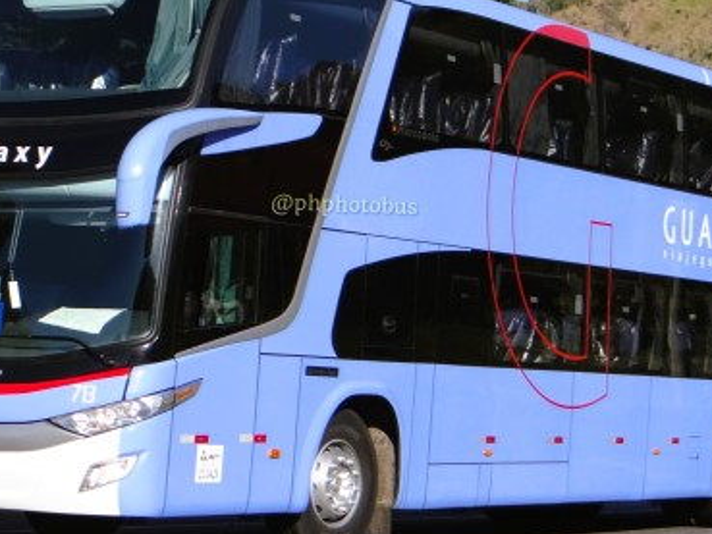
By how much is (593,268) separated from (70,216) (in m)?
6.60

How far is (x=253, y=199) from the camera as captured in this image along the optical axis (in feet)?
48.0

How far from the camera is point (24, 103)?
564 inches

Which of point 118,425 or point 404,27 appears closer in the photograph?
point 118,425

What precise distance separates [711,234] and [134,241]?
895cm

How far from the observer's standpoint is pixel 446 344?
16974 millimetres

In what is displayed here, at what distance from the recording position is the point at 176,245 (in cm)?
1383

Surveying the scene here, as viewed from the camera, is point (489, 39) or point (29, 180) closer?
point (29, 180)

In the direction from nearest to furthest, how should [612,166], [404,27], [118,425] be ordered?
[118,425] → [404,27] → [612,166]

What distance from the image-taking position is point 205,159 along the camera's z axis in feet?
46.2

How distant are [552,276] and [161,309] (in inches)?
220

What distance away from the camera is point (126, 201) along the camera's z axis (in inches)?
514

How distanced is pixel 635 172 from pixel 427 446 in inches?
173

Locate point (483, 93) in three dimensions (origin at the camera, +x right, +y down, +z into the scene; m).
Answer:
(1.02, -1.40, 17.28)

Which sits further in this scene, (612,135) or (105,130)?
(612,135)

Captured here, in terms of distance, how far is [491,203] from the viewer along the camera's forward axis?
17361 mm

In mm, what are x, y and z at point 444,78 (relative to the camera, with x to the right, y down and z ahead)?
(690, -1471, 16699)

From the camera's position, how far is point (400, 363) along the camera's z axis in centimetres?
1632

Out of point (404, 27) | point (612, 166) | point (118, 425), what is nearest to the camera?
point (118, 425)

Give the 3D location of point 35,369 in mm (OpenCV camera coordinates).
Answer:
(-2027, 647, 13602)

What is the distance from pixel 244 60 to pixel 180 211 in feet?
4.14

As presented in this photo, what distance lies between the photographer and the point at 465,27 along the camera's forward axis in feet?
56.1

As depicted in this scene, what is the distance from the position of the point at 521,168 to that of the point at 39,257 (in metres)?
5.29
